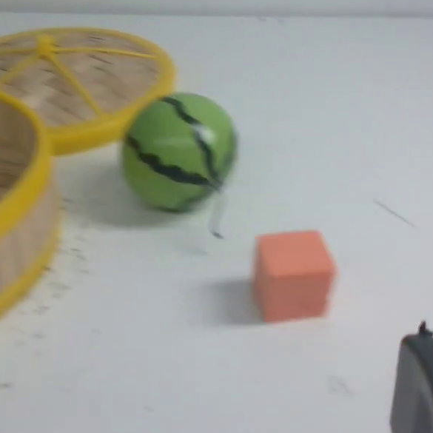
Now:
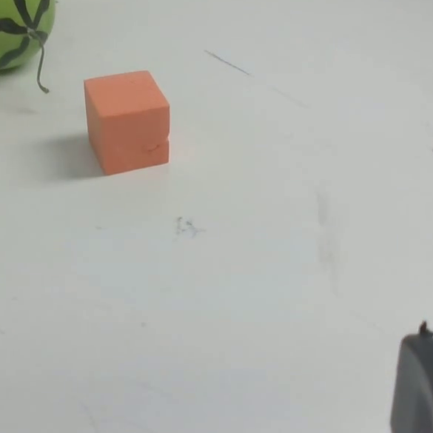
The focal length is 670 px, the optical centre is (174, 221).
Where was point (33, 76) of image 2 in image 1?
[208, 218]
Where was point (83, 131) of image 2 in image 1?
[248, 277]
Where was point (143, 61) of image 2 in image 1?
[311, 206]
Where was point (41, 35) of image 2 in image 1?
[220, 182]
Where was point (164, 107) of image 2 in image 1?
[330, 272]
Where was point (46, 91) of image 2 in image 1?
[219, 237]
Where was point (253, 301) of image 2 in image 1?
out of view
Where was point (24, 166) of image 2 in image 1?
[192, 311]
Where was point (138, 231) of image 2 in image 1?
[297, 393]
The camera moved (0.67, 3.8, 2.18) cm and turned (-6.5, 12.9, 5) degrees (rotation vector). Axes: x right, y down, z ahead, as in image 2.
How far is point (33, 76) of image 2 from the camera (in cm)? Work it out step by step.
Match in image 1: (208, 218)
Lens distortion: small
Corrected for the turn = (208, 218) rotated by (6.5, -12.9, -5) degrees = (52, 144)
Disparity in y = 144 - 76 = 68 px
Pixels from centre = 144 - 221 = -77 px
Depth = (focal length * move down - pixels from centre * move ahead) / disparity = (670 * 3.8 - (-77) * 2.18) / 68 = (2546 - (-167.86)) / 68 = 2713.86 / 68 = 39.9 cm
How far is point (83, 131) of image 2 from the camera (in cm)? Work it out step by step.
Match in image 1: (248, 277)
Lens distortion: small
Corrected for the turn = (248, 277) rotated by (6.5, -12.9, -5) degrees = (98, 201)
Disparity in y = 201 - 131 = 70 px
Pixels from centre = 201 - 221 = -20 px
Depth = (focal length * move down - pixels from centre * move ahead) / disparity = (670 * 3.8 - (-20) * 2.18) / 70 = (2546 - (-43.6)) / 70 = 2589.6 / 70 = 37.0 cm
